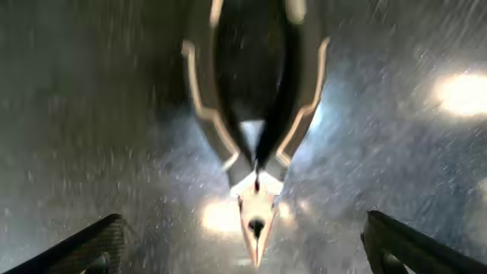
**how far is the pliers at 255,205 away from the gripper tips
Answer in cm. Roughly is fine.**
Approximately 4 cm.

